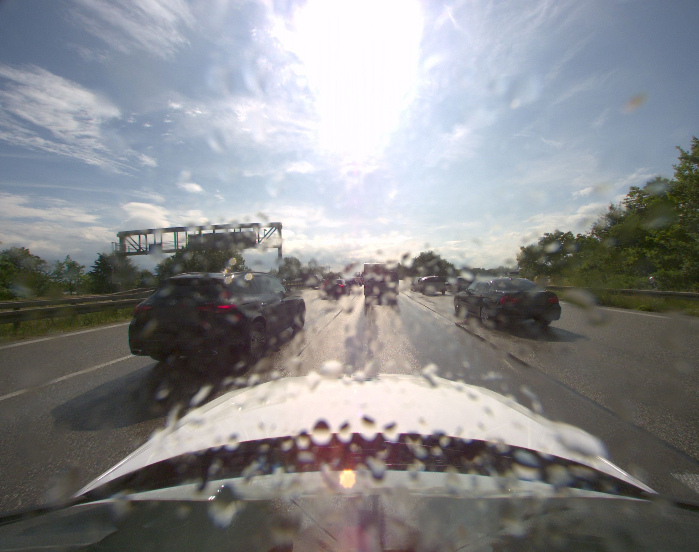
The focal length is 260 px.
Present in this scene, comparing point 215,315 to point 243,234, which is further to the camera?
point 243,234

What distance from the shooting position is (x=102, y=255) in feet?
141

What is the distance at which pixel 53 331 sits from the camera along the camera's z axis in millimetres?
7649

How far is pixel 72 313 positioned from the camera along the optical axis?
8.31 meters

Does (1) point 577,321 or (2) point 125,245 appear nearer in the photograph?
(1) point 577,321

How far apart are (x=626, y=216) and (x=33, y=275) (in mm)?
64635

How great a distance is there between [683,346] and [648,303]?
829 centimetres

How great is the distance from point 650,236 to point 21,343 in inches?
1103

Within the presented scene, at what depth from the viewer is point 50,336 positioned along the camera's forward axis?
726 centimetres

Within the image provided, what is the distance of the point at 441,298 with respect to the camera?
1719 cm

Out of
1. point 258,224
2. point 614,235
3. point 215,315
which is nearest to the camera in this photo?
point 215,315

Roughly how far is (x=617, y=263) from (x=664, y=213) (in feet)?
13.3

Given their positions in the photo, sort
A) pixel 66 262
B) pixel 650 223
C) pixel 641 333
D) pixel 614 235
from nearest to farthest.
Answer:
pixel 641 333
pixel 650 223
pixel 614 235
pixel 66 262

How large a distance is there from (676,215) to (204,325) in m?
24.5

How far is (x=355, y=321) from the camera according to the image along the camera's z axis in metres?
8.76

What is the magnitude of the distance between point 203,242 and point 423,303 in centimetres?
2913

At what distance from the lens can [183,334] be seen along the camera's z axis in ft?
12.0

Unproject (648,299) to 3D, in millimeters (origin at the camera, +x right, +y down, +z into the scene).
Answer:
(12494, 1038, 11097)

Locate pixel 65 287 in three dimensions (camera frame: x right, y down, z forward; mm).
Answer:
(-73587, 3213, 66742)

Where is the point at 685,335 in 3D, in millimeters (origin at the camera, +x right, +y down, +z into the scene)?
(7815, 1427, 6178)

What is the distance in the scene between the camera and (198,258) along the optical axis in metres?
50.8

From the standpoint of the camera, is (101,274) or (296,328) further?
(101,274)

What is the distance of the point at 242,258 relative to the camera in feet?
197
